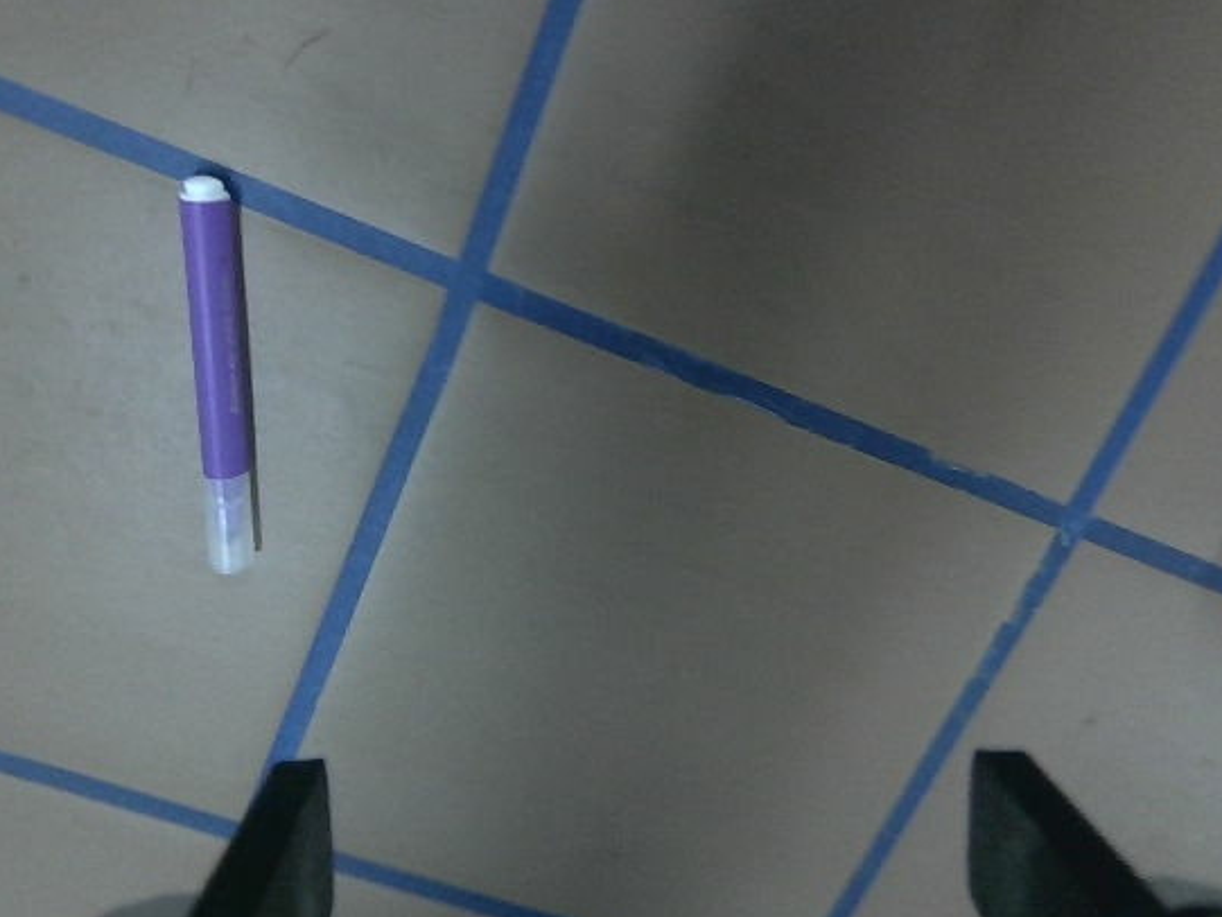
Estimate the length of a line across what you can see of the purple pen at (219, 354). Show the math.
True span ≈ 13.9 cm
Edge pixels: (205, 176), (237, 570)
Apparent span = √((237 - 205)² + (570 - 176)²) = 395 px
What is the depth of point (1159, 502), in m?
0.393
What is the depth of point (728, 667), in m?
0.403
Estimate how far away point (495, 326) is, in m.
0.354
